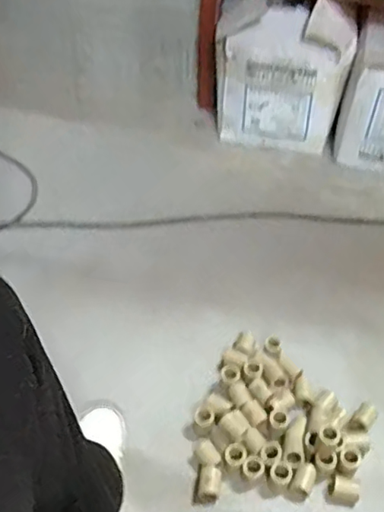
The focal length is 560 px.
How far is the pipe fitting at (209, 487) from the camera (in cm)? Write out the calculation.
Edges: (211, 465), (206, 504)
Real size ~ 5.1 cm
Size in the image = sqrt((211 - 206)**2 + (504 - 465)**2) = 39 px
Depth = focal length * real size / size in the image = 560 * 5.1 / 39 = 73.2 cm
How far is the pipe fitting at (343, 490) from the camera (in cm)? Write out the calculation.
Edges: (327, 490), (359, 490)
Real size ~ 4.2 cm
Size in the image = 359 - 327 = 32 px
Depth = focal length * real size / size in the image = 560 * 4.2 / 32 = 73.5 cm
